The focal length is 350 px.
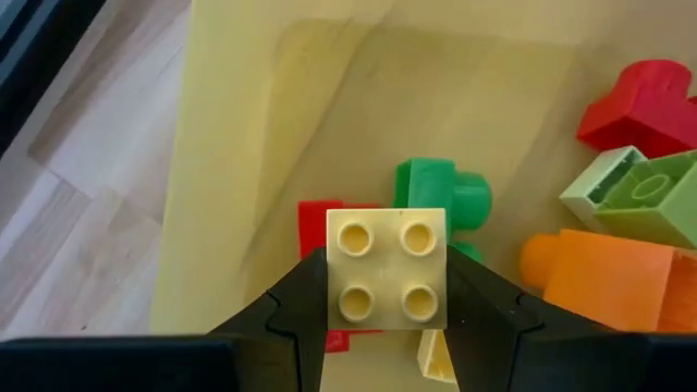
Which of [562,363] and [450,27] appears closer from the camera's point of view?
[562,363]

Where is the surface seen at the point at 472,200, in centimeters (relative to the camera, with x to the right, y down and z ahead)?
(5.3, 0.1, 15.5)

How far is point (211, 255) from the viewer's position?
185 mm

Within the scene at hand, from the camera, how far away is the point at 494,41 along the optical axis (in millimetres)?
183

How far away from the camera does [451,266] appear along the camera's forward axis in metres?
0.091

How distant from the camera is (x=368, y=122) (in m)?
0.185

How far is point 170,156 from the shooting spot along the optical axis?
18.7cm

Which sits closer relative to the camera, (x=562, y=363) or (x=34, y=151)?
(x=562, y=363)

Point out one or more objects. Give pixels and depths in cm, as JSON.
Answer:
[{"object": "cream block", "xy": [388, 268], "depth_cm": 9.1}]

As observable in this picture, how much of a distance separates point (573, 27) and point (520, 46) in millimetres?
29

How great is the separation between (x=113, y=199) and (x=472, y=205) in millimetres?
183

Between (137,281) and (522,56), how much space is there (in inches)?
9.23

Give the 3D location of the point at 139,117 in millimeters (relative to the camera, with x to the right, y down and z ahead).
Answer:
(-114, -44, 188)

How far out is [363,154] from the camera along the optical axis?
0.604 ft

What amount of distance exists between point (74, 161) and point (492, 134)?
0.223m

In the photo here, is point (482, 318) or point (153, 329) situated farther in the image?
point (153, 329)

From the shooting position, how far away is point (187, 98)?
0.187 meters

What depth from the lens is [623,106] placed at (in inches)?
6.08
